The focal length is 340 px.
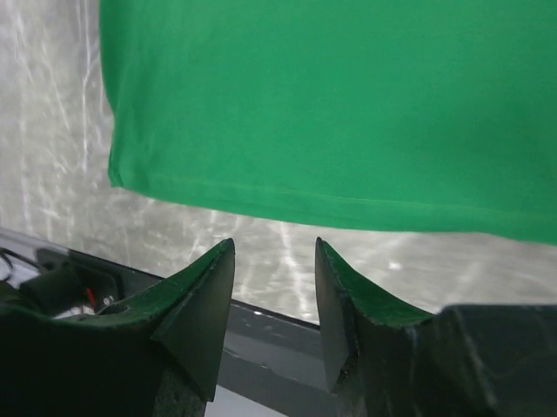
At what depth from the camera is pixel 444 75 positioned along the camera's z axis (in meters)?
0.201

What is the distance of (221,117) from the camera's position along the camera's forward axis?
0.286 meters

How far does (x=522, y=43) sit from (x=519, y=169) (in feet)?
0.225

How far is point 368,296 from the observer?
0.280ft

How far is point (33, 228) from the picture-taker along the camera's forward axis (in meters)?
0.529

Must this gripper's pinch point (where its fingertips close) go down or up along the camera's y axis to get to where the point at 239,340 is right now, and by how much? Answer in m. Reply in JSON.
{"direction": "down", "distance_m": 0.122}

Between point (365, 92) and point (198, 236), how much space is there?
0.703 ft

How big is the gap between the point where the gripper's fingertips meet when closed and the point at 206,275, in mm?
51

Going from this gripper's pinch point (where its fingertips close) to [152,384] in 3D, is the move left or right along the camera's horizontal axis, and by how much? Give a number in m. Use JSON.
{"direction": "left", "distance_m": 0.020}

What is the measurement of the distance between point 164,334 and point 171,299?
17mm

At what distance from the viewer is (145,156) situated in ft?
1.126

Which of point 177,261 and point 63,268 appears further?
point 63,268

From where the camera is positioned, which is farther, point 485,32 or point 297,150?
point 297,150

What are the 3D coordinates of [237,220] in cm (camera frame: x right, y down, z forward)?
(-4.4, 1.2, 31.6)

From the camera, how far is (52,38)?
37.2 centimetres

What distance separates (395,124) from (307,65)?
0.074 meters

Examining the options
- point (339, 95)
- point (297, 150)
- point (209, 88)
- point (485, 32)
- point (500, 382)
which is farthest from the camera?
point (209, 88)

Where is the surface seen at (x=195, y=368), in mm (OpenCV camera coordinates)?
(-24, 43, 89)

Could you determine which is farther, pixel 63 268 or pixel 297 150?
pixel 63 268

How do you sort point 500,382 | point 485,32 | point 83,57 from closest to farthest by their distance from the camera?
point 500,382, point 485,32, point 83,57

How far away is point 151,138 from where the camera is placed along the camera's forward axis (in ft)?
1.087

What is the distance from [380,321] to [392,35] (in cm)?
19.9

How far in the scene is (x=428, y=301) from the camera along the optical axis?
9.73 inches

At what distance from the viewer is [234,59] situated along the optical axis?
0.869ft

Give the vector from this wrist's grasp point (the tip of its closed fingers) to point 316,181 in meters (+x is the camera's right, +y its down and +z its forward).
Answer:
(0.029, -0.038, 0.113)

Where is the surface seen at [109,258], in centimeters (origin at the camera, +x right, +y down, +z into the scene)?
(-23.0, 6.8, 44.4)

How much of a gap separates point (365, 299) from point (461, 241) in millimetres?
171
